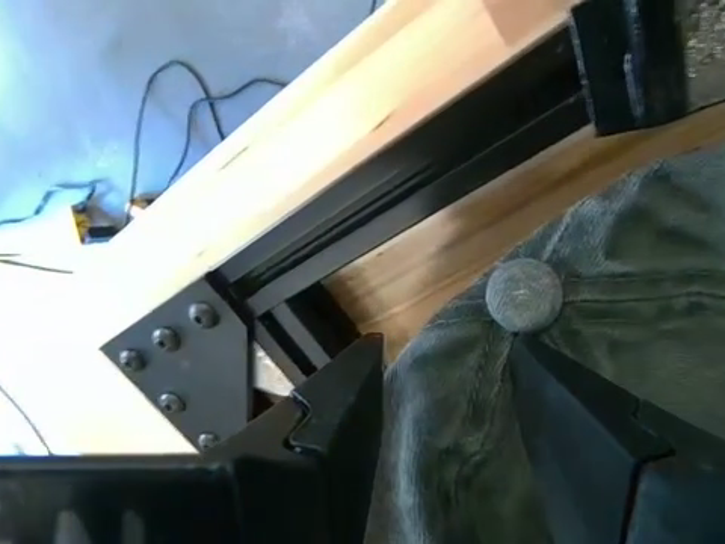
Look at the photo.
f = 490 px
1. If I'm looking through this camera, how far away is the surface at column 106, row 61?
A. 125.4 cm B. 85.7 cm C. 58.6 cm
A
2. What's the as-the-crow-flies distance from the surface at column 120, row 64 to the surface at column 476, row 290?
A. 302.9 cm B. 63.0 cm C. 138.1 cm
C
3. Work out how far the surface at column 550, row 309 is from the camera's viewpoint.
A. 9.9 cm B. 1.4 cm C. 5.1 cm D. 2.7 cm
A
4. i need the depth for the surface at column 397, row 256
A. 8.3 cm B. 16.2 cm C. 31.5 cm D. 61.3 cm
B
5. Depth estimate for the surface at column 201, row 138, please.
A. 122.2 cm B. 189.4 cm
A
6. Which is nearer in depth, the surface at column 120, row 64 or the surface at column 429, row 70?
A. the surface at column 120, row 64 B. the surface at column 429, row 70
B
